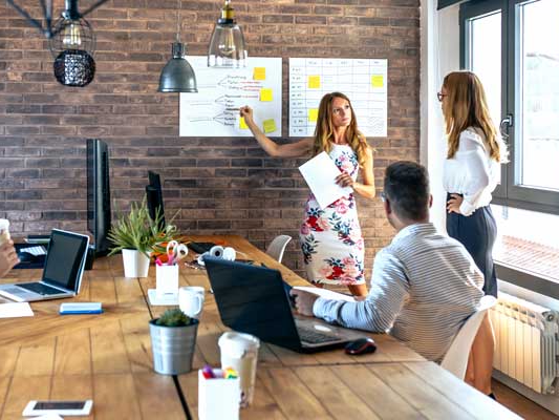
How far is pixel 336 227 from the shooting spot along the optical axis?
213 inches

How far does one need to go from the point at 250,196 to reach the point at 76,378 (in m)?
3.73

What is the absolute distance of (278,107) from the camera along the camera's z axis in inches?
229

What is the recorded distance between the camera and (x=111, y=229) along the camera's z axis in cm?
459

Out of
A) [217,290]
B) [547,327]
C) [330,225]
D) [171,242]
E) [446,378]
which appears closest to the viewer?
[446,378]

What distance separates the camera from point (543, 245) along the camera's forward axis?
4.77 meters

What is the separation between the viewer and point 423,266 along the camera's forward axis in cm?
269

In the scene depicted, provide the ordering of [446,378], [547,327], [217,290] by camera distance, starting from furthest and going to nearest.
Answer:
[547,327] → [217,290] → [446,378]

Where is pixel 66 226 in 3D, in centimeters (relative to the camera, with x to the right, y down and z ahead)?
(-142, 11, 564)

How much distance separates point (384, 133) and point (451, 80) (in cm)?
171

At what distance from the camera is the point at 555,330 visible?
4.37 metres

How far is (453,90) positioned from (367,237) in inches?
75.1

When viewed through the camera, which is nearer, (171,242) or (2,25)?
(171,242)

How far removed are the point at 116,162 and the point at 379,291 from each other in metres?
3.40

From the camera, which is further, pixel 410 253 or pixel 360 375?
pixel 410 253

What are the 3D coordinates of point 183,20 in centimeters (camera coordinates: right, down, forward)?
(-65, -127, 567)

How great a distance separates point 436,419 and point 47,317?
1558 mm

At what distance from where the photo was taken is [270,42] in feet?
19.0

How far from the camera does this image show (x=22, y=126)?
5548 millimetres

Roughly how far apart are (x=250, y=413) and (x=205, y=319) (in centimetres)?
102

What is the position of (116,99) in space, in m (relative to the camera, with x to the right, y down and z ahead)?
(-1.08, -0.73, 5.62)

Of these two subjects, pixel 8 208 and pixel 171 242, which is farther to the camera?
pixel 8 208

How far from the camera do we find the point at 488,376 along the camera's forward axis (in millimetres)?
3930
